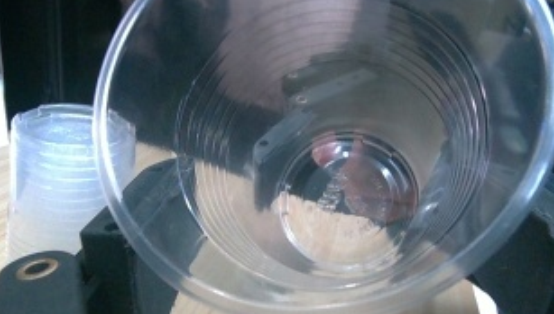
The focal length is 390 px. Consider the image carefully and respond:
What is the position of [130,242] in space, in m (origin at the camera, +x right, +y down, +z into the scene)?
(-0.027, 0.016, 0.073)

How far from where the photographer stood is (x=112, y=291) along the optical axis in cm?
8.0

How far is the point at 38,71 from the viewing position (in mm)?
1321

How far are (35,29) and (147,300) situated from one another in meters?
1.459

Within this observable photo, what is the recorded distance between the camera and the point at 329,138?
15.9 centimetres

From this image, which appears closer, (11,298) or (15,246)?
(11,298)

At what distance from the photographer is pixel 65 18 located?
4.265ft

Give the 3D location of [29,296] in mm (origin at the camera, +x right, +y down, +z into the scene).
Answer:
(-41, 23, 65)

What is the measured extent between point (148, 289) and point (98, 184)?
0.105m

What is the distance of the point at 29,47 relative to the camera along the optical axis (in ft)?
4.205

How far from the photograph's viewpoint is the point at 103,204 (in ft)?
0.589

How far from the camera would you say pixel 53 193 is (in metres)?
0.169

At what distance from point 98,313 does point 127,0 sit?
1524 mm

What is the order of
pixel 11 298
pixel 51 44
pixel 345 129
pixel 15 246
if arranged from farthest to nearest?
pixel 51 44
pixel 15 246
pixel 345 129
pixel 11 298

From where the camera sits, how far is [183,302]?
1.110 feet

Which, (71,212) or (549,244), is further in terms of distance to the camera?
(71,212)

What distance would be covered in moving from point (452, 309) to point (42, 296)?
42.4cm

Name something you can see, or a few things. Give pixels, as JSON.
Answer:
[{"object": "cup", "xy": [332, 136]}]
